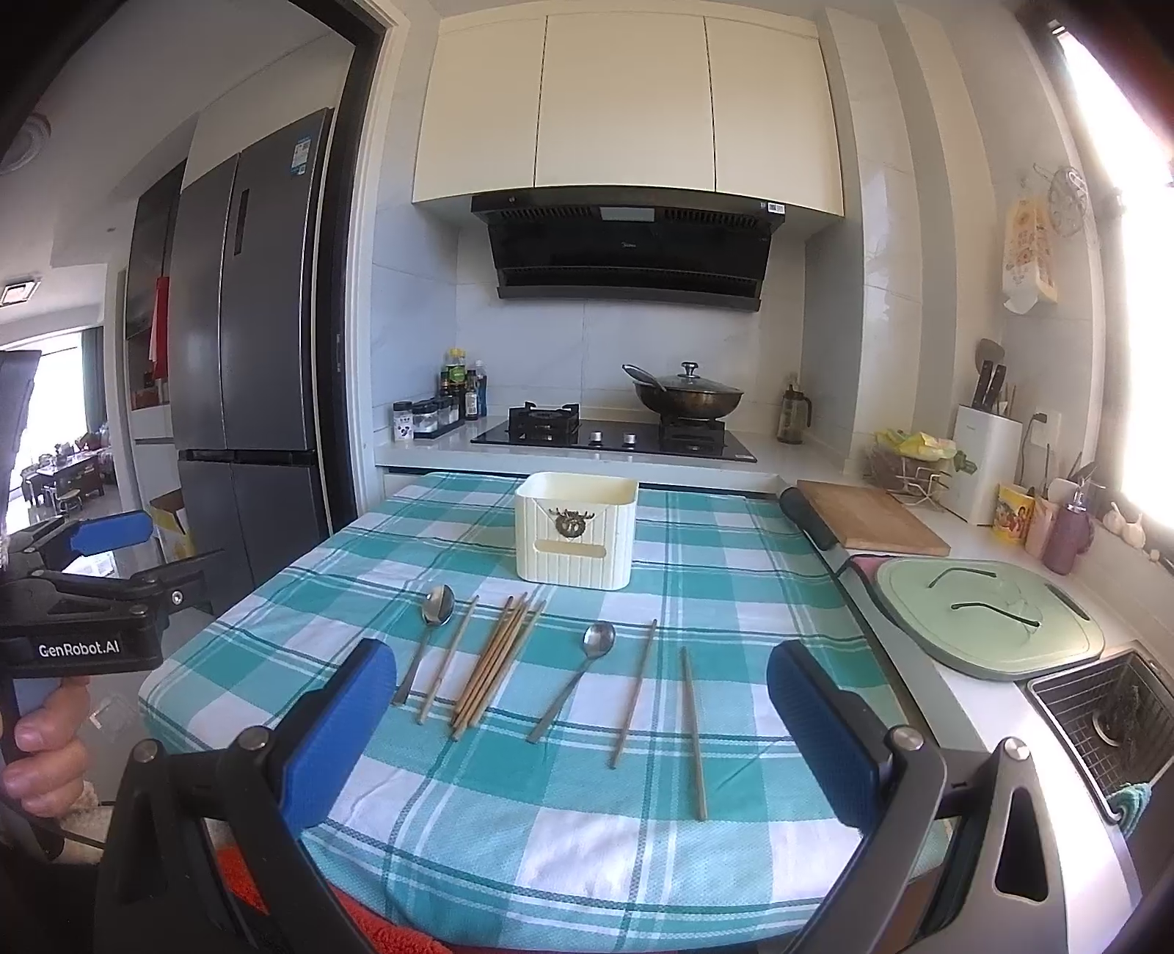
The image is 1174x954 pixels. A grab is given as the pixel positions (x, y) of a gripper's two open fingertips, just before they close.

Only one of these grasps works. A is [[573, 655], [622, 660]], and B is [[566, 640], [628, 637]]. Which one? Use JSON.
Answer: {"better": "B", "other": "misses"}

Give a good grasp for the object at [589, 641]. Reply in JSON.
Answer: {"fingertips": [[575, 641], [622, 644]]}

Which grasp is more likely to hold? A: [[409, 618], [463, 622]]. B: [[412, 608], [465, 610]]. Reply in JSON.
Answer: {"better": "B", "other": "slips"}

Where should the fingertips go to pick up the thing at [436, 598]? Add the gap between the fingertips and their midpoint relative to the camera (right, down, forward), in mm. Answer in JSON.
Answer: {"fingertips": [[418, 607], [460, 611]], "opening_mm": 57, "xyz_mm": [-175, 127, 533]}

